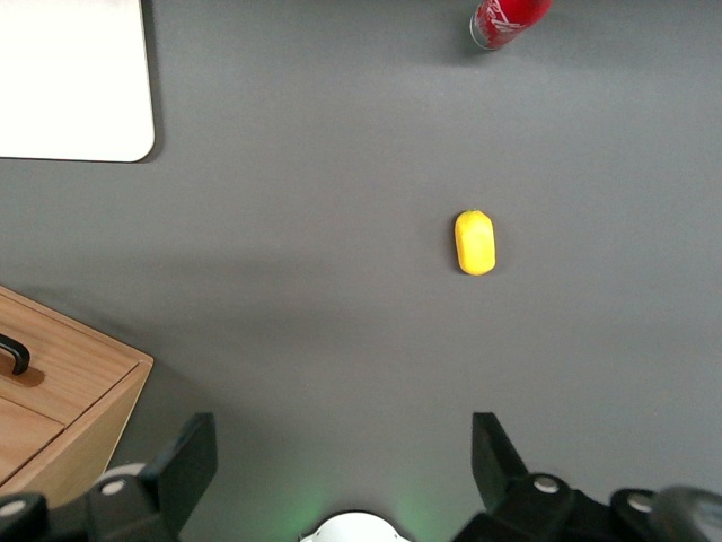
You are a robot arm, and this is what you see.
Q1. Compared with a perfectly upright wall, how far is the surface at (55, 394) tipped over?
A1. about 5°

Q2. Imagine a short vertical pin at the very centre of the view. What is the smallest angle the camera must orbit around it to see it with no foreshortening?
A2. about 74°

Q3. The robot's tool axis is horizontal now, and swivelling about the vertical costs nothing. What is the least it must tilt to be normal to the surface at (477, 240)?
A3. about 86°

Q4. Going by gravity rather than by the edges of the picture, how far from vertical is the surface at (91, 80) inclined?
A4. about 89°

